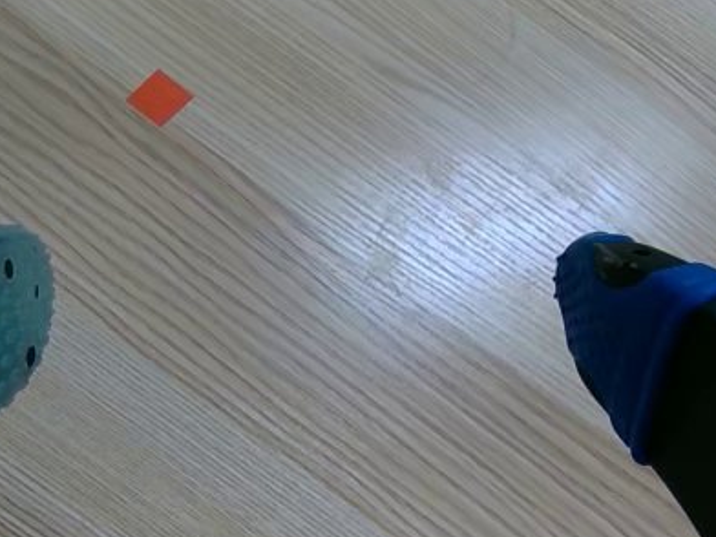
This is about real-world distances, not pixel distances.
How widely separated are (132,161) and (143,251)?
3.8cm

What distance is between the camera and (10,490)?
25.4cm

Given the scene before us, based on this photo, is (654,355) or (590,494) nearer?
(654,355)

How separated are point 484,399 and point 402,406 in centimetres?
3.6

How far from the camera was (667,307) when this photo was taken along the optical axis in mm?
93

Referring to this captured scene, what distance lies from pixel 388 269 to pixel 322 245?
30 mm

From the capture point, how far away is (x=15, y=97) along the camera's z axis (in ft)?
0.94

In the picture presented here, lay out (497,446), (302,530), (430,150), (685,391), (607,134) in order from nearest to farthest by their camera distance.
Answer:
(685,391), (302,530), (497,446), (430,150), (607,134)

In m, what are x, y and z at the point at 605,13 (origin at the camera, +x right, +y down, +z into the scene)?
(0.129, -0.133, 0.362)

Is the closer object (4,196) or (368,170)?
(4,196)

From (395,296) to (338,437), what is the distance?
0.06 meters

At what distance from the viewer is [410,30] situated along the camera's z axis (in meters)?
0.34

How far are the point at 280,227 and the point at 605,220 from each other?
15.2cm

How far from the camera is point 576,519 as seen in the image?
0.29 m

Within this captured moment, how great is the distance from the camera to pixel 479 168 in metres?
0.32

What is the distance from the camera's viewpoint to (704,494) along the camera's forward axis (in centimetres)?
9.1

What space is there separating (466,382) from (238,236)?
0.367 ft

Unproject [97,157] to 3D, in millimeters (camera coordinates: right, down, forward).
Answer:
(-105, -45, 289)

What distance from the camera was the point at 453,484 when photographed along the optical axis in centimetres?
28.8

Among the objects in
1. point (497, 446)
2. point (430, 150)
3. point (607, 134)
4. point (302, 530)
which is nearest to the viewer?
point (302, 530)

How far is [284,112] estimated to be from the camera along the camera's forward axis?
311mm

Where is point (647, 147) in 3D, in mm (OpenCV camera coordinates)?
(143, -60, 347)

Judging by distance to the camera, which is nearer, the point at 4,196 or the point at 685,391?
the point at 685,391
